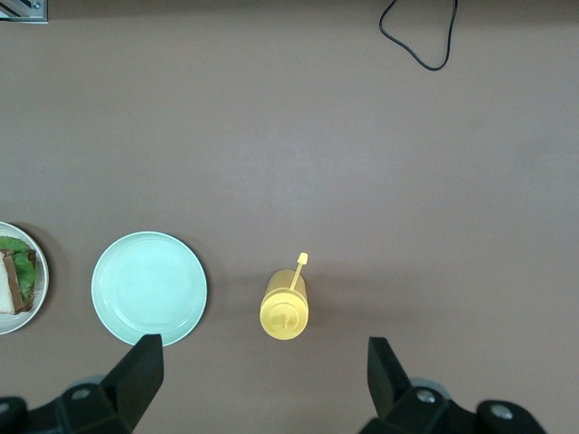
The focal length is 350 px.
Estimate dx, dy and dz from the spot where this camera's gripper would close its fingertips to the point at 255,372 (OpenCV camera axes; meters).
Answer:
(-0.053, 0.212, 0.450)

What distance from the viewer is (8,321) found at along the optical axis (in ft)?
2.002

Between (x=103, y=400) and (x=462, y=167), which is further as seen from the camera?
(x=462, y=167)

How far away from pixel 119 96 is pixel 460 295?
0.684 metres

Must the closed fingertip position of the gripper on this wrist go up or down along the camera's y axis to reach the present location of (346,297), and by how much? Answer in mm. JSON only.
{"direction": "down", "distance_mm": 77}

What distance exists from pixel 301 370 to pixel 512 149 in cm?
52.5

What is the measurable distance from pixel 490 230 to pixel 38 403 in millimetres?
857

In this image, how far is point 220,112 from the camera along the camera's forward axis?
0.603m

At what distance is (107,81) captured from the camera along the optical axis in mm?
607

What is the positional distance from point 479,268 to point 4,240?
820mm

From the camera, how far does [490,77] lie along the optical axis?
1.930 feet

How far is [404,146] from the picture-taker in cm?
59.5

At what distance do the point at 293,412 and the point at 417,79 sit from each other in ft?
2.027

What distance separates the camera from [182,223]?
610 mm

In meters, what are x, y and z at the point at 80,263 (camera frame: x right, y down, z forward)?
(-0.376, 0.080, 0.617)

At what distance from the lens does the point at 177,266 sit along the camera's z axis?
1.983ft

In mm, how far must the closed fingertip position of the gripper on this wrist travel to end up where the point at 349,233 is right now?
452

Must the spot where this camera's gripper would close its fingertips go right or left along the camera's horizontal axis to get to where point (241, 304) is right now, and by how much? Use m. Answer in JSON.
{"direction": "left", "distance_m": 0.077}

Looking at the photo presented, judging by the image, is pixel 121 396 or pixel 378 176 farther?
pixel 378 176

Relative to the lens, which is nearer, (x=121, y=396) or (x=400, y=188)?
(x=121, y=396)

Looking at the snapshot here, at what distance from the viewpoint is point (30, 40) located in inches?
23.97

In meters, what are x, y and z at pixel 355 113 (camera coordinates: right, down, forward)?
(0.108, -0.179, 0.596)

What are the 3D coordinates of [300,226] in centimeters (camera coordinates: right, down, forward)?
(1.6, 1.4, 60.3)

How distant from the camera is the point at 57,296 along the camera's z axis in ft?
2.034

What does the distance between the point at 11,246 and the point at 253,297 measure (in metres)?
0.428
